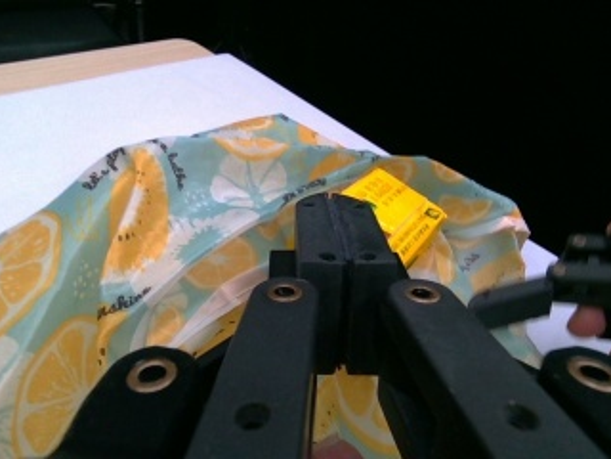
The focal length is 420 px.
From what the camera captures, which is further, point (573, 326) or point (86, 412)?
point (573, 326)

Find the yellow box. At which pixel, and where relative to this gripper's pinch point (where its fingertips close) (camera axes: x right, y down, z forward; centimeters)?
[398, 213], offset (2.7, -0.8, 5.1)

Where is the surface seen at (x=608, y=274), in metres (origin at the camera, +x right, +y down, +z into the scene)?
(0.135, 0.020, 0.184)

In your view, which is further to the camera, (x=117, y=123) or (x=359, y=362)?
(x=117, y=123)

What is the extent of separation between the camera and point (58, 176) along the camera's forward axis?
291 millimetres

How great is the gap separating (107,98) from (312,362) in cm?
38.8

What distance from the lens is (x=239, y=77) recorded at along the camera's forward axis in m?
0.468

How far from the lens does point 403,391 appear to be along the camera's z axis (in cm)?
7.7

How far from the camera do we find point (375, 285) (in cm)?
8.6

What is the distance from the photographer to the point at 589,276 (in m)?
0.185

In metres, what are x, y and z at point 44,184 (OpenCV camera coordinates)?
(-0.180, -0.031, 0.283)

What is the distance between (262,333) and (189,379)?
0.013 metres

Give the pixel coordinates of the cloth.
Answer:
(88, 259)

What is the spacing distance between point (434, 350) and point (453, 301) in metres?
0.015

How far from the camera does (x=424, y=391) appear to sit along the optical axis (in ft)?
0.205

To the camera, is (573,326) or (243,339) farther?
(573,326)

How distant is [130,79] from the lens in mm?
407

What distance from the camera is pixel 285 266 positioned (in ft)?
0.320

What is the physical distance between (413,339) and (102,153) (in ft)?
1.039
